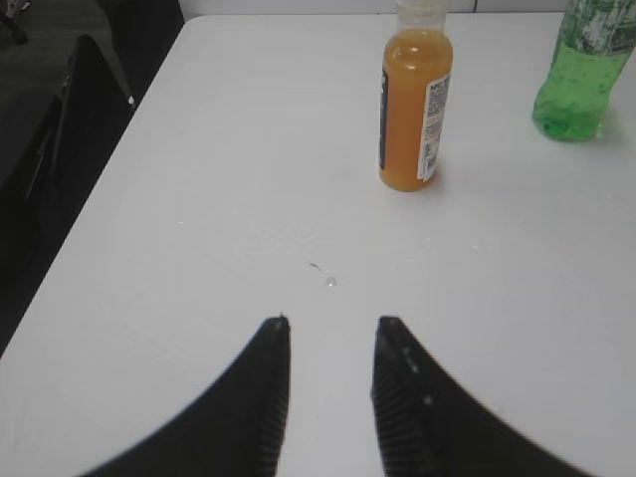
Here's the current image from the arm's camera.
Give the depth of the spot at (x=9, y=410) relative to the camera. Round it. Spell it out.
Thirty-six centimetres.
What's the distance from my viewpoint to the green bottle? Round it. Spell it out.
Forty-one centimetres.
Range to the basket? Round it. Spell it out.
Not in view.
